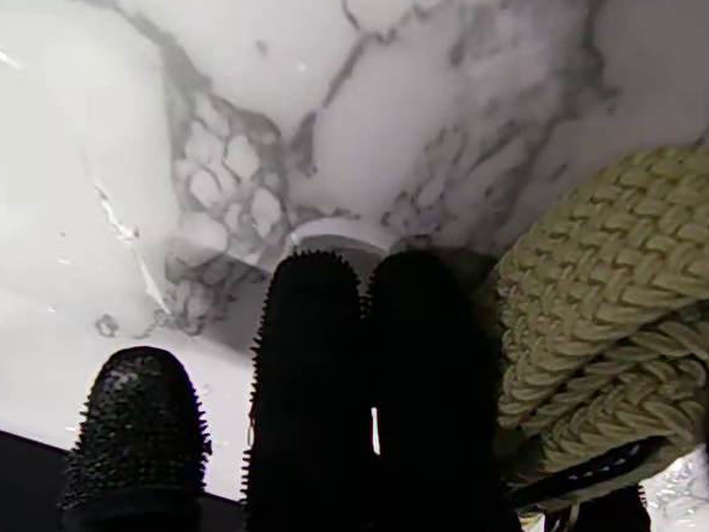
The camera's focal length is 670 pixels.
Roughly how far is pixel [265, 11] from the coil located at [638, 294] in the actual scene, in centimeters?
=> 6.4 cm
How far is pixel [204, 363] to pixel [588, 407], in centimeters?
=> 9.5 cm
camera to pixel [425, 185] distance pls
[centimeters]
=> 11.8 cm
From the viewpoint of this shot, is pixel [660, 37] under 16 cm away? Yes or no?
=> Yes
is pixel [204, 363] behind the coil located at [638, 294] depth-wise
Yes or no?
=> Yes
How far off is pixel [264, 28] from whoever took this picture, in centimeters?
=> 10.1 cm
